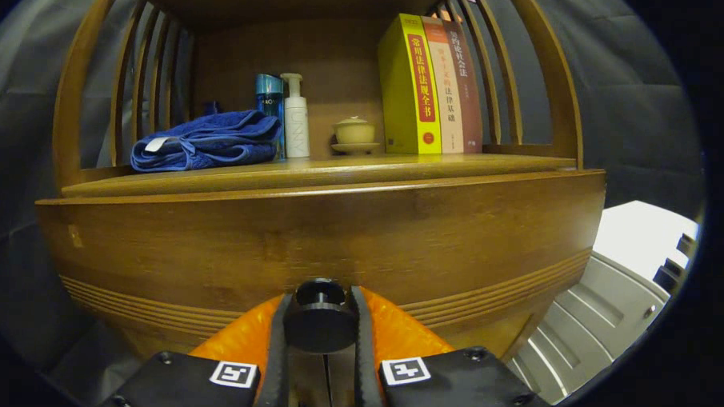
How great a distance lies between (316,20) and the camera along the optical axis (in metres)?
0.46

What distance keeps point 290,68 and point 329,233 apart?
49.5 cm

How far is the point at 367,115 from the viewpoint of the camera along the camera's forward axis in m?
0.52

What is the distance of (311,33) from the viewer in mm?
466

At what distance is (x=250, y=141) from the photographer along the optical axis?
282 millimetres

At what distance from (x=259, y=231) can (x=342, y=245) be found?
5.1 centimetres

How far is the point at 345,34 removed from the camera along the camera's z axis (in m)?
0.48

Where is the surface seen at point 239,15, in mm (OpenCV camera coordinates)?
(-247, -472, 379)

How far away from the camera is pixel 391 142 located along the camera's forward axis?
488 millimetres

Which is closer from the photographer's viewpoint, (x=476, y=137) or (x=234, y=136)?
(x=234, y=136)

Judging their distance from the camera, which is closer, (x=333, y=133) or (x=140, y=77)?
(x=140, y=77)

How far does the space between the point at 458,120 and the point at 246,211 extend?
355mm

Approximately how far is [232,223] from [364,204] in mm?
81

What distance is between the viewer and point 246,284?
0.499 ft

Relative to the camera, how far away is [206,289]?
148 millimetres

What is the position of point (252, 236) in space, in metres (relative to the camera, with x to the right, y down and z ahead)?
(-0.066, 0.024, 0.148)

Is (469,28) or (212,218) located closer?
(212,218)
